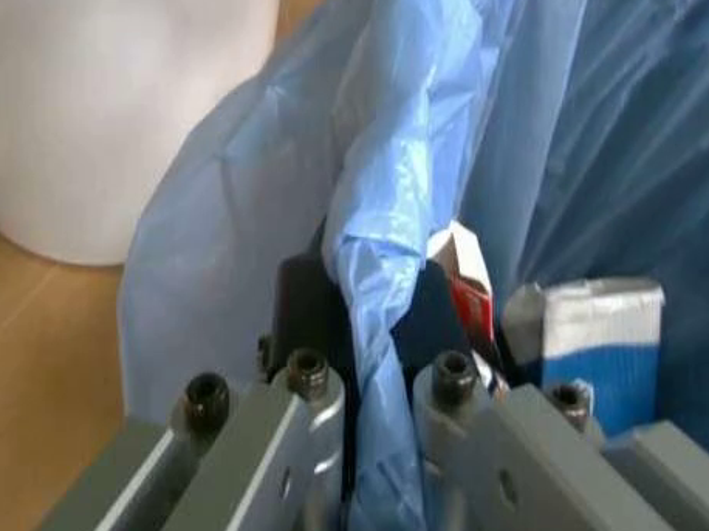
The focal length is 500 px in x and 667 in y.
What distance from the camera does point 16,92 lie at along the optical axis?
309mm

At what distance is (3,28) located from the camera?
0.273 meters

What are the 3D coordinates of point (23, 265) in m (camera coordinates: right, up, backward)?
(-0.317, 0.000, -0.452)

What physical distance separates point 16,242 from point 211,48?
10.16 inches

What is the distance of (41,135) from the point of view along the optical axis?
33.8 cm

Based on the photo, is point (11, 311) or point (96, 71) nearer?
point (96, 71)

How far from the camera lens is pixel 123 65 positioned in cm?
31.4

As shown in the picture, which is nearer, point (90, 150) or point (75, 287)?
point (90, 150)

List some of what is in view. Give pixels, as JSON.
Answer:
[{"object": "blue-and-white packet", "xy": [587, 341]}, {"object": "blue bag", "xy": [415, 245]}]

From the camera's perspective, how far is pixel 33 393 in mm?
417

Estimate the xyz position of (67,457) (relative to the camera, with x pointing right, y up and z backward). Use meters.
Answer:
(-0.244, -0.122, -0.407)

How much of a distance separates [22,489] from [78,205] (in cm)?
18.1

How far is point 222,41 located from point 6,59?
5.53 inches

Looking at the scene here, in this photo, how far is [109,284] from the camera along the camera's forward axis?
0.467 m

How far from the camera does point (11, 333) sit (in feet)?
1.409

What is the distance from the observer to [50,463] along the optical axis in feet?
1.319

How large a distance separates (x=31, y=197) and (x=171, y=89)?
0.149m
